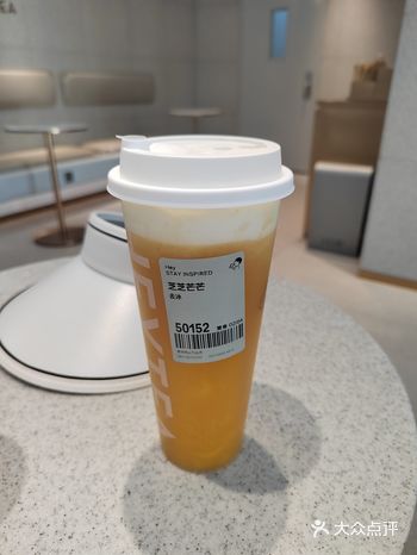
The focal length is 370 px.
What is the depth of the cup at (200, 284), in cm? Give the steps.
Opposite edges: (200, 135), (200, 471)
True span ≈ 20.9 cm
Apparent span = 471 - 135 = 336 px
Depth = focal length · true span / apparent span = 370 · 20.9 / 336 = 23.0 cm
